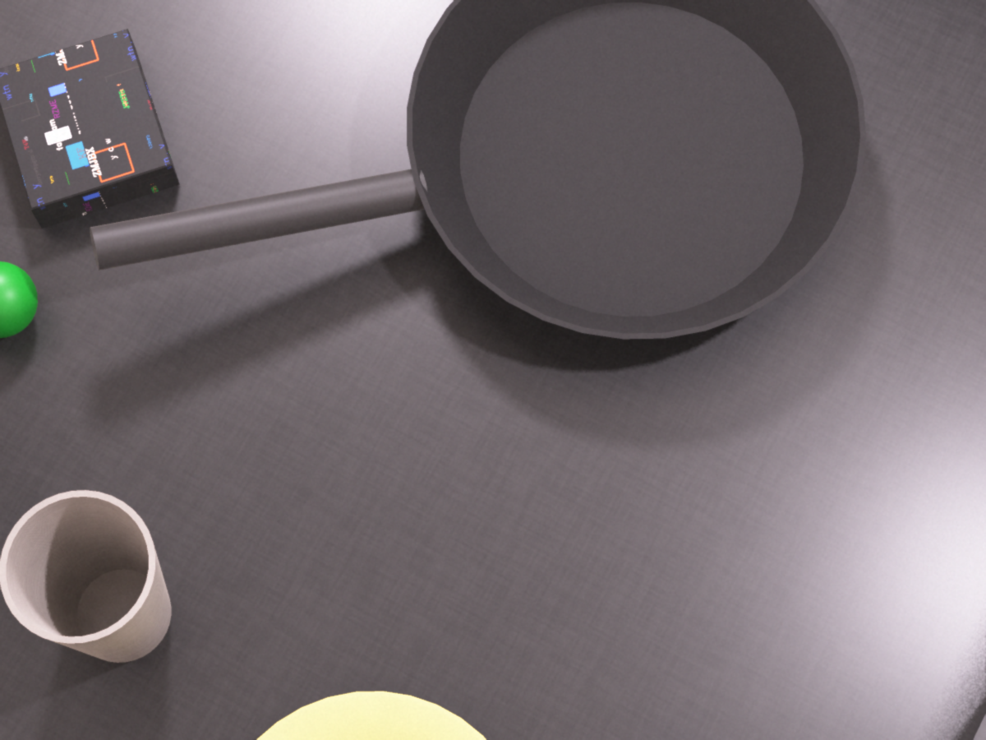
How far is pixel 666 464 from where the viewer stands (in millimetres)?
1035

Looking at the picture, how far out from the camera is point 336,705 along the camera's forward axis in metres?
0.980

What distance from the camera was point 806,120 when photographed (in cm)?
108.4

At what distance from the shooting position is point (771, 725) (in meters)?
0.992

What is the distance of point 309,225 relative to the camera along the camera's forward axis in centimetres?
102.8

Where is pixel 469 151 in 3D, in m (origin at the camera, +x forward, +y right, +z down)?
(1.088, -0.013, -0.118)

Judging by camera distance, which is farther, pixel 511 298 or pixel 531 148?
pixel 531 148

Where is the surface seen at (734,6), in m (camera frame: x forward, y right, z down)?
(1.099, 0.132, -0.199)

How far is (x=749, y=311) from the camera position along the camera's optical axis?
1013 mm

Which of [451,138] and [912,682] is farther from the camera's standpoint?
[451,138]

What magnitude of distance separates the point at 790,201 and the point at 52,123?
39.6 centimetres

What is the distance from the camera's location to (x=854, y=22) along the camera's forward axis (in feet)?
3.655

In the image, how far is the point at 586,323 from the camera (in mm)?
1023

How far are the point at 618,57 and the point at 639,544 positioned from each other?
0.899 ft

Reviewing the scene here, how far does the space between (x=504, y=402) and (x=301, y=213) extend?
144 millimetres

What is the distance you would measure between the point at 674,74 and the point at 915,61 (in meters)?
0.134
